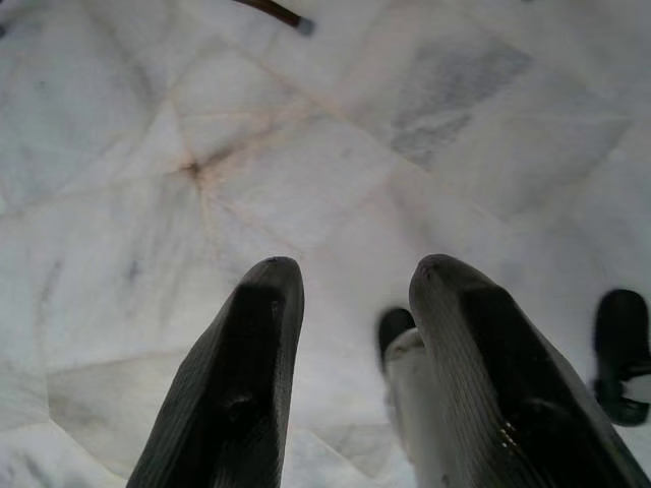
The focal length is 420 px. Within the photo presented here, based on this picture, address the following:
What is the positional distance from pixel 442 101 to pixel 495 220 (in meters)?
0.217

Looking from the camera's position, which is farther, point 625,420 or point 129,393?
point 129,393

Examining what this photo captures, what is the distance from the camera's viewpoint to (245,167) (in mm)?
734

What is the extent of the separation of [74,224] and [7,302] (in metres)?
0.209

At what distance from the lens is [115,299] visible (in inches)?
30.33

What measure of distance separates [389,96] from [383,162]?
0.115m

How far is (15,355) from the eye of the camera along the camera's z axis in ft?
2.635

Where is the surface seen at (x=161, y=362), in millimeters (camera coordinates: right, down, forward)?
(-307, 209, 745)

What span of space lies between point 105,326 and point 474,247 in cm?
68.0

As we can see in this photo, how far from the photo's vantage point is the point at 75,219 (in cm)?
81.2

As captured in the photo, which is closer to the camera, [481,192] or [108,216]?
[481,192]

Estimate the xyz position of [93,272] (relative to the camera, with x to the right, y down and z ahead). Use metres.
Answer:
(-0.455, 0.049, 0.787)

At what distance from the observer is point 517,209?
66.1 centimetres

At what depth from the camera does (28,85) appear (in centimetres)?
86.3

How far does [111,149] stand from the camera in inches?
32.11

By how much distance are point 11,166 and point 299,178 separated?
24.85 inches

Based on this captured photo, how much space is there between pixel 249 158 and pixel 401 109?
27.6 cm

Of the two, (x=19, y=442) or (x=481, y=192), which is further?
(x=19, y=442)

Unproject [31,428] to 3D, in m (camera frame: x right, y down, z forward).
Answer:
(-0.575, 0.347, 0.788)

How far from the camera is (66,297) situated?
2.606ft

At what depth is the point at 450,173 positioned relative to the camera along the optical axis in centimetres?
67.9
